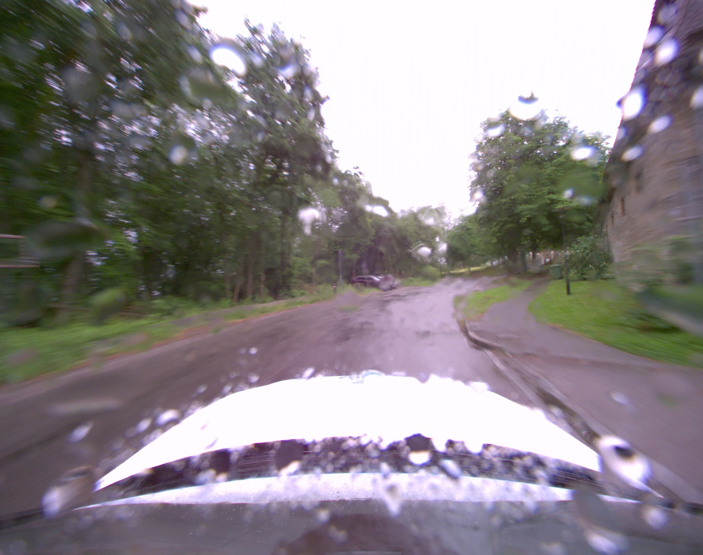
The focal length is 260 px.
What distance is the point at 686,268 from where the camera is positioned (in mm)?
4537

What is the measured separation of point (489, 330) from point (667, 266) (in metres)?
3.18

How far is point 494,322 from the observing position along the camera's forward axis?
287 inches

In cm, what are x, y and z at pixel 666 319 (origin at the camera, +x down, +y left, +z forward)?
(75, -537, 456)

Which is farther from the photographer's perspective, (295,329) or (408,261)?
(408,261)

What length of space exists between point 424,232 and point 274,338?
53448mm

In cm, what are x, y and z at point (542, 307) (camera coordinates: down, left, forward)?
(99, -591, 834)

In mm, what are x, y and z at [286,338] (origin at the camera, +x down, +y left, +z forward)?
(1555, 1759, 6628)

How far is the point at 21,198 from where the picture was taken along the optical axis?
8717mm

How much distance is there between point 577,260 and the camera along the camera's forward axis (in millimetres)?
15420

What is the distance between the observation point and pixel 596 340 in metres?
4.96

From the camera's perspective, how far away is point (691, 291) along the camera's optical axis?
4.53m

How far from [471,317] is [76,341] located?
950 centimetres

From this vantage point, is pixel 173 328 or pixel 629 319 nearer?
pixel 629 319

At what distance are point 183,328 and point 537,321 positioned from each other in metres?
9.87

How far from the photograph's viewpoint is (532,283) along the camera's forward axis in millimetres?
17859

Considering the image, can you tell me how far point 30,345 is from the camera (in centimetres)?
466

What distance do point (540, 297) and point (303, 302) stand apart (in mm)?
10966

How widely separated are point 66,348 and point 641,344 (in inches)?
395

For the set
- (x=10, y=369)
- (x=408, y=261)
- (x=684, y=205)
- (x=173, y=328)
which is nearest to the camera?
(x=10, y=369)

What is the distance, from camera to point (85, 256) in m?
10.7

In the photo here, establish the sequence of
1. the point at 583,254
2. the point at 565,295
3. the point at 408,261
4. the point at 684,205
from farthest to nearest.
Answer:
the point at 408,261 > the point at 583,254 > the point at 565,295 > the point at 684,205

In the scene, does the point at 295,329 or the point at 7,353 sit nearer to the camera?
the point at 7,353
